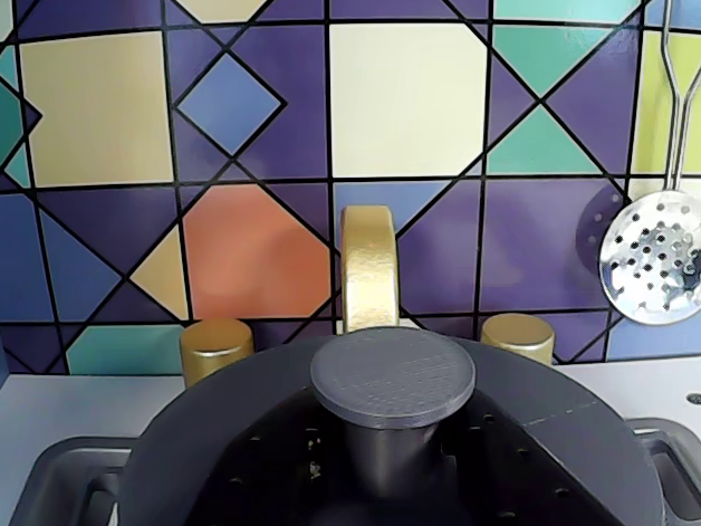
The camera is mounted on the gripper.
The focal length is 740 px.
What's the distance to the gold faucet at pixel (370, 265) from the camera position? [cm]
Estimated at 20.0 cm.
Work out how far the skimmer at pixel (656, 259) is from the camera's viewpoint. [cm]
The depth is 26.4 cm.
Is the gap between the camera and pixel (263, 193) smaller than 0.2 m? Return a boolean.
false
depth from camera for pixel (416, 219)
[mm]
Roughly 269 mm from the viewpoint.
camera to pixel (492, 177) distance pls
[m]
Around 0.264 m.
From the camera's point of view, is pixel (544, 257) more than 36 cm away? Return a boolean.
false
